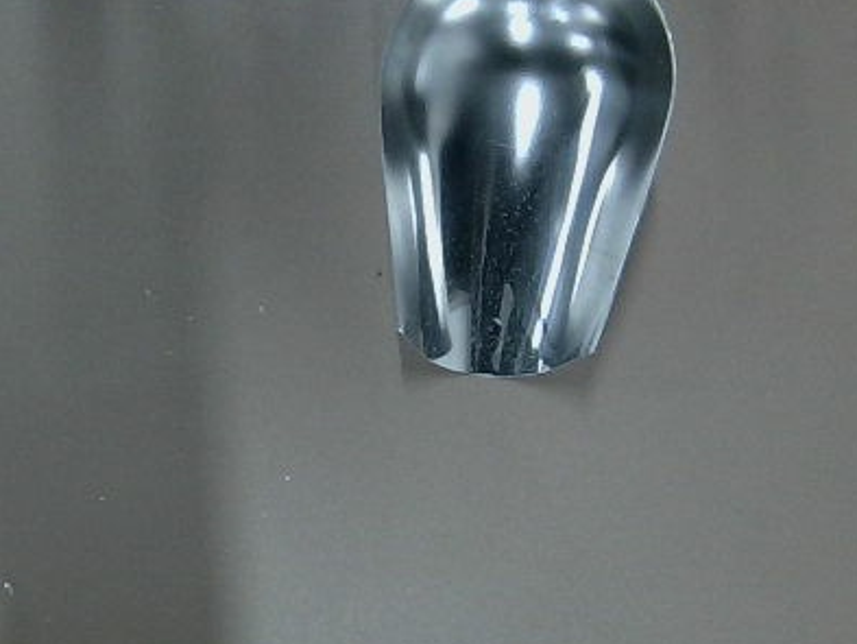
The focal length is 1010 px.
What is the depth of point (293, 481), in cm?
37.4
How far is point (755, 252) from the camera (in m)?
0.362
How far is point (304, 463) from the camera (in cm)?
37.3
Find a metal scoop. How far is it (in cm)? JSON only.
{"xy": [526, 77], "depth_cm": 33.2}
